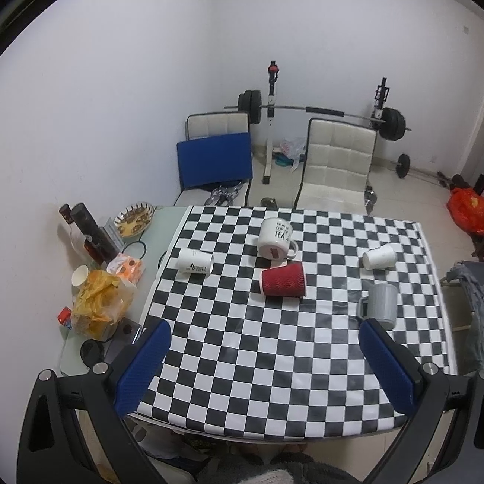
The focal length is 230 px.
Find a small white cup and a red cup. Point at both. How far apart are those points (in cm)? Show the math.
Small white cup: pixel (194, 260), depth ~ 57.6 cm
Red cup: pixel (283, 283), depth ~ 52.6 cm
Offset across the image ~ 23.0 cm
Depth offset = 57.6 - 52.6 = 5.0 cm
Distance = sqrt(offset across the image**2 + depth offset**2) = sqrt(23.0**2 + 5.0**2) = 23.5 cm
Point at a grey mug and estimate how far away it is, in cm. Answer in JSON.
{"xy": [381, 306], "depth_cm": 48.4}
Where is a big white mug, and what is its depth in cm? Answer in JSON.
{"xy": [274, 237], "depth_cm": 58.2}
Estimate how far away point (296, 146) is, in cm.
210.9
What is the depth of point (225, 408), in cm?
40.7
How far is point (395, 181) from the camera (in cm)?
210.2
